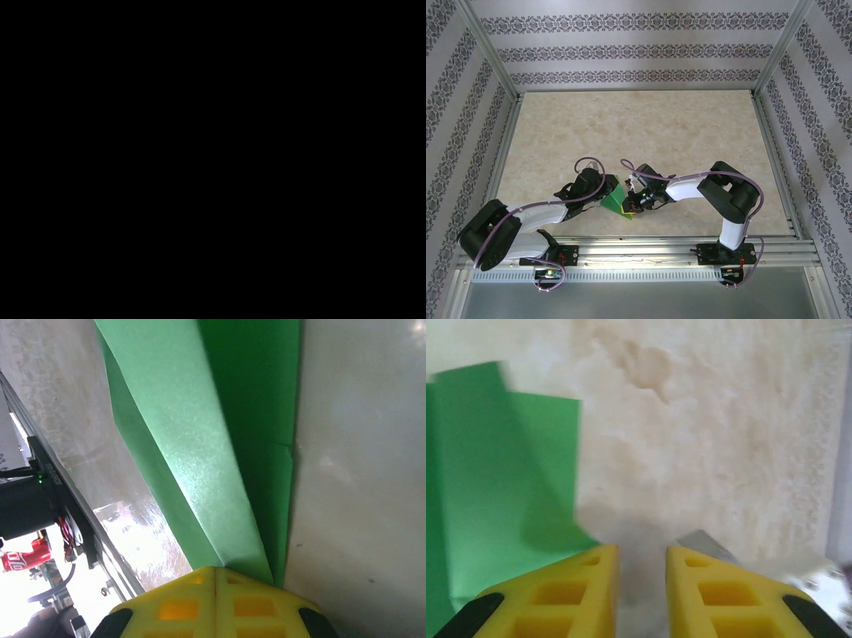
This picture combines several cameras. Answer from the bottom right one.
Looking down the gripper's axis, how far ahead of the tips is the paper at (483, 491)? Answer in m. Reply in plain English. The gripper's remaining advance to be level with the paper at (483, 491) is 0.022 m.
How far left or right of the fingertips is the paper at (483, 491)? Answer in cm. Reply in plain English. The sideways correction needed to align the end effector with the paper at (483, 491) is 5.5 cm to the left.
